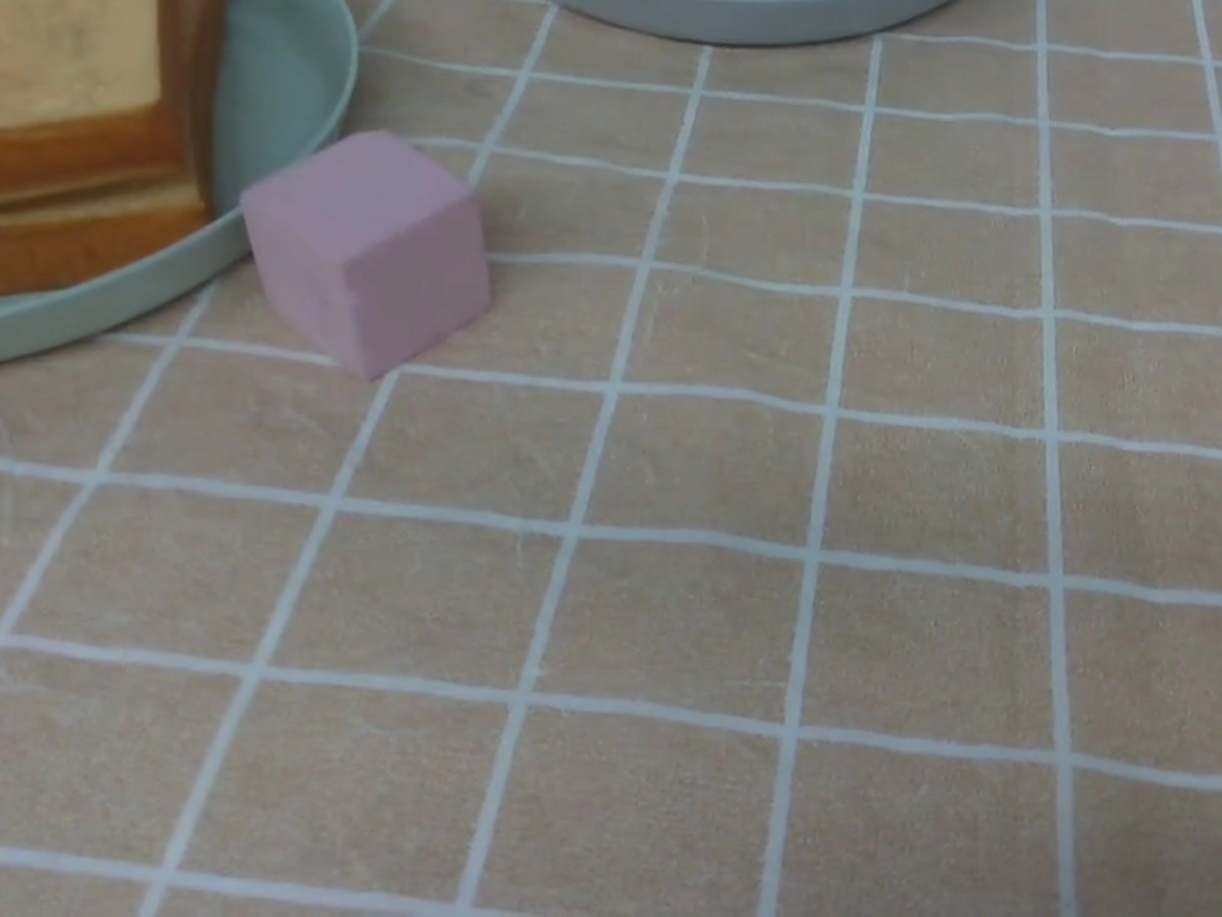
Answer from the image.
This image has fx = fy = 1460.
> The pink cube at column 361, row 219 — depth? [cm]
The depth is 30.3 cm.
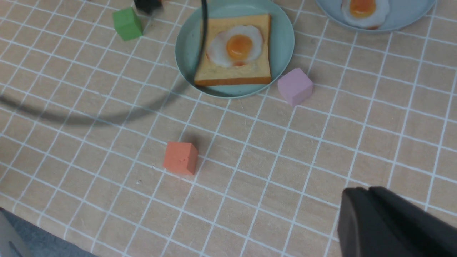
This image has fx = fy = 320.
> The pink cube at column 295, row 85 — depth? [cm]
The depth is 44.3 cm.
